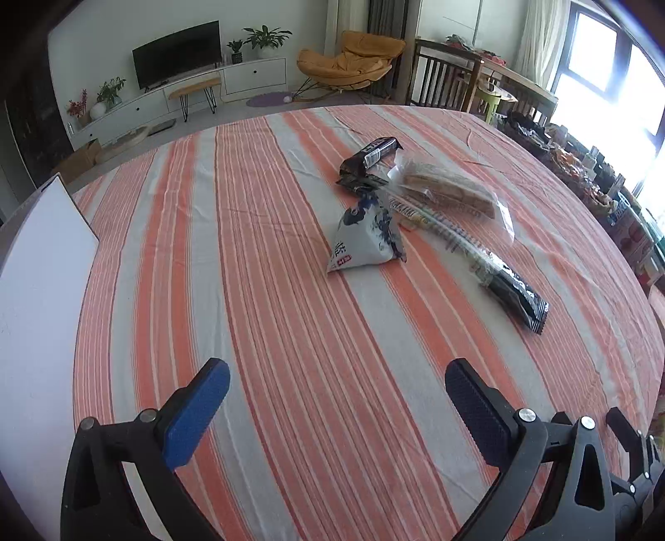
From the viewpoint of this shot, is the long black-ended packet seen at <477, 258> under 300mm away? yep
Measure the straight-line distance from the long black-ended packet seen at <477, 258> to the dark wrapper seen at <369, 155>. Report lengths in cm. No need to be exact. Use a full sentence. Taking depth into account, the long black-ended packet seen at <477, 258> and the dark wrapper seen at <369, 155> are 15cm apart.
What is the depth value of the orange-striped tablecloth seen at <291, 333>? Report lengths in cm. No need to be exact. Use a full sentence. Seen from the camera, the orange-striped tablecloth seen at <291, 333> lies at a depth of 15cm.
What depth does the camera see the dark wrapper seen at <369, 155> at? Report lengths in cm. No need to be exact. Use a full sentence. Looking through the camera, the dark wrapper seen at <369, 155> is about 23cm away.
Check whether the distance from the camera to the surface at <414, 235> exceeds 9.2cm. yep
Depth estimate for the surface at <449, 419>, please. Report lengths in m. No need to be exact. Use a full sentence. From where the picture was taken, the surface at <449, 419> is about 0.12m away.
